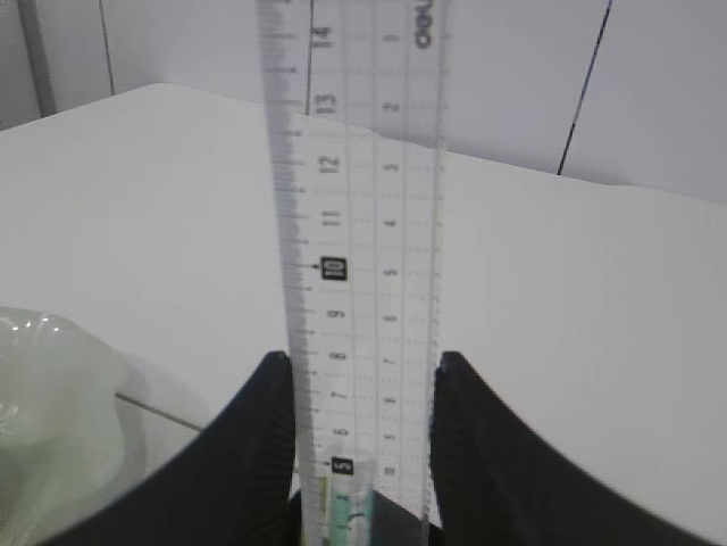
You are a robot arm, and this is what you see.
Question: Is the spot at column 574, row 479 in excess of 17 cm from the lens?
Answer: no

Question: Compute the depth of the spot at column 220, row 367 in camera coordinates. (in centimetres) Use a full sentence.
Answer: In this image, the depth of the spot at column 220, row 367 is roughly 41.0 cm.

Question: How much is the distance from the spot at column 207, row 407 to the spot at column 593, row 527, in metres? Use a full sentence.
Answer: Measured in 3D, the distance from the spot at column 207, row 407 to the spot at column 593, row 527 is 0.350 m.

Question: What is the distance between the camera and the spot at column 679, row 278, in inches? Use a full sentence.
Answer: Looking through the camera, the spot at column 679, row 278 is about 22.2 in away.

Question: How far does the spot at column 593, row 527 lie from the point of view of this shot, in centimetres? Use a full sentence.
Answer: The z-distance from the camera to the spot at column 593, row 527 is 6.1 cm.

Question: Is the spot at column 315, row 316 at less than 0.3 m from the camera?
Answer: yes

